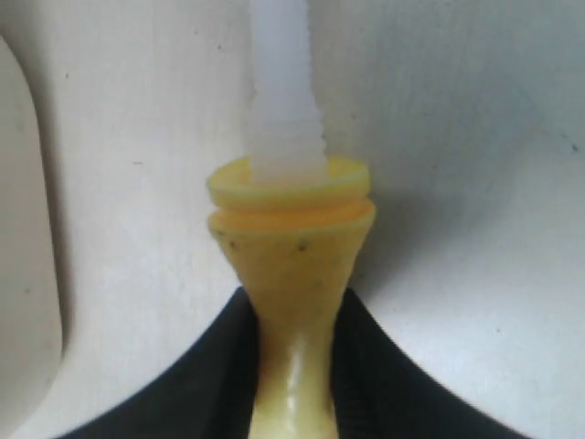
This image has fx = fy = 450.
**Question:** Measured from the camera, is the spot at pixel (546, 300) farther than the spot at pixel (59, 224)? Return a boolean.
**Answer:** false

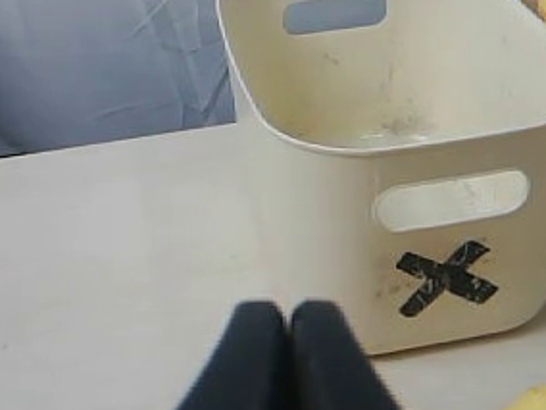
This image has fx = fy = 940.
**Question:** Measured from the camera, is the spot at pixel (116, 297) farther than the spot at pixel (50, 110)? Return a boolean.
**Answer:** false

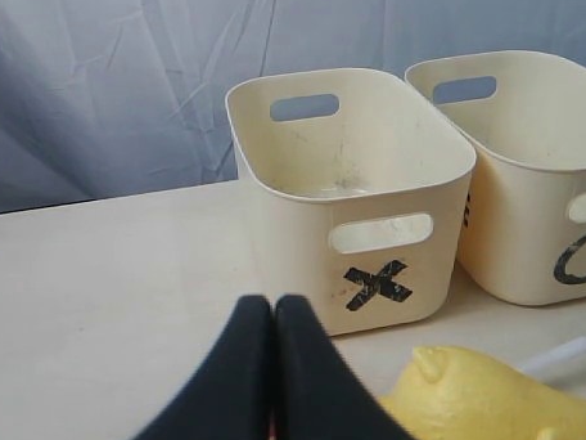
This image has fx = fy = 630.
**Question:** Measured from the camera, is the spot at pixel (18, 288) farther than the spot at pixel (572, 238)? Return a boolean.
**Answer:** true

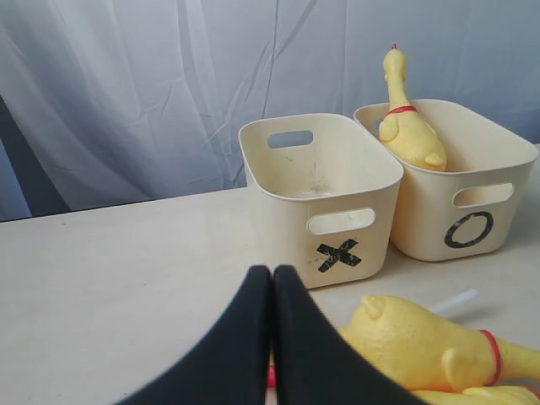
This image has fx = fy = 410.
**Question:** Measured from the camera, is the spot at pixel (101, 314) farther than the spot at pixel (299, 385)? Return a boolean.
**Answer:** true

